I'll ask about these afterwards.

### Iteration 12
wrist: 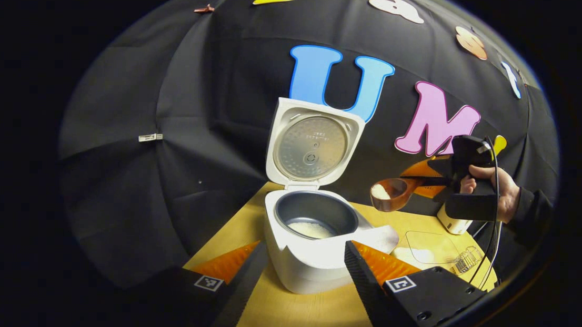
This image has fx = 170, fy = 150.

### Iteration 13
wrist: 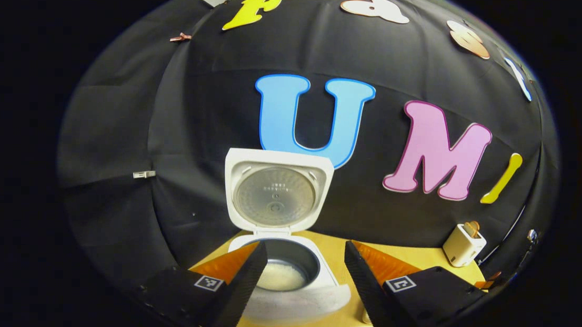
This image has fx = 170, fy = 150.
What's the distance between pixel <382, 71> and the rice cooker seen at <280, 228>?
~55.6 centimetres
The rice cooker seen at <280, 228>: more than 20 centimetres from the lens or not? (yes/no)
Yes
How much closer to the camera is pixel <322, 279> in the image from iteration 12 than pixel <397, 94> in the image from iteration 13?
13.7 centimetres
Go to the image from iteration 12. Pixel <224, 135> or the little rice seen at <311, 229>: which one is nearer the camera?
The little rice seen at <311, 229>
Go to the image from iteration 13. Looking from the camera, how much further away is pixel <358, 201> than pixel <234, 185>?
~13.6 centimetres
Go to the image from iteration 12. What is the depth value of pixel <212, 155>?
~65.2 centimetres
